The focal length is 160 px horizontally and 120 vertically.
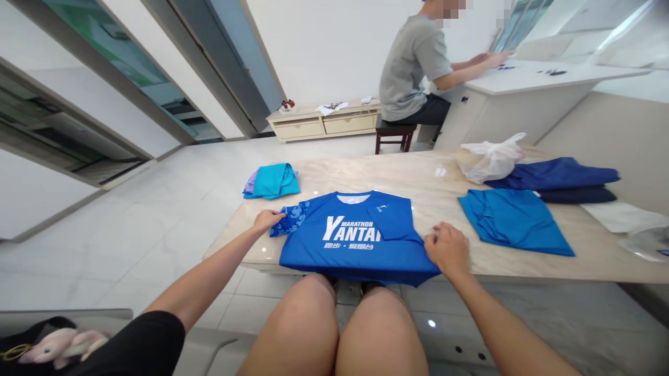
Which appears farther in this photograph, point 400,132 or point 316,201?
point 400,132

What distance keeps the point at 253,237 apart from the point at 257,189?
1.260ft

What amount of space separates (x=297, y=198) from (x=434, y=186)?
0.56 metres

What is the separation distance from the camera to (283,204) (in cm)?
70.5

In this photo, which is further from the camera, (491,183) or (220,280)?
(491,183)

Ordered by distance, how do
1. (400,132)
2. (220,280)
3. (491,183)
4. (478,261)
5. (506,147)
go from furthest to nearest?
(400,132) → (491,183) → (506,147) → (478,261) → (220,280)

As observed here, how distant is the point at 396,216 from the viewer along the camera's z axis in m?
0.55

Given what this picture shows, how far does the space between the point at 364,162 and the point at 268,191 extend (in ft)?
1.71

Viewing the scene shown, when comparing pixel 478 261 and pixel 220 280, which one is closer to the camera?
pixel 220 280

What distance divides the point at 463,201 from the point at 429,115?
0.92 meters

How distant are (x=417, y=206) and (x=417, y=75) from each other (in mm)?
967

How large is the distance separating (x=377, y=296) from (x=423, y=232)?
0.968ft

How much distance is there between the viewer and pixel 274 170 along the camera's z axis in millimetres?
753

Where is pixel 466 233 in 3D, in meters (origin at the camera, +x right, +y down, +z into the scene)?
(0.395, 0.174, 0.477)

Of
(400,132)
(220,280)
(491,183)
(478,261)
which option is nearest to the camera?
(220,280)

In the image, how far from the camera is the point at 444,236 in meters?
0.43

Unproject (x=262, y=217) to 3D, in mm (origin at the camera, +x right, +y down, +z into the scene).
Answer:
(-221, 121, 523)

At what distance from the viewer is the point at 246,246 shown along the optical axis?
401mm

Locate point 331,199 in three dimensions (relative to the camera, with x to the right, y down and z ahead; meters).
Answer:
(0.000, 0.058, 0.663)

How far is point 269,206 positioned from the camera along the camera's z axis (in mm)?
705

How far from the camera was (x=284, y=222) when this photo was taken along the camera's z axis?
0.61 m

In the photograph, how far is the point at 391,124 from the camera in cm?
117.6

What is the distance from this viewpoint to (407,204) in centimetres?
58.4
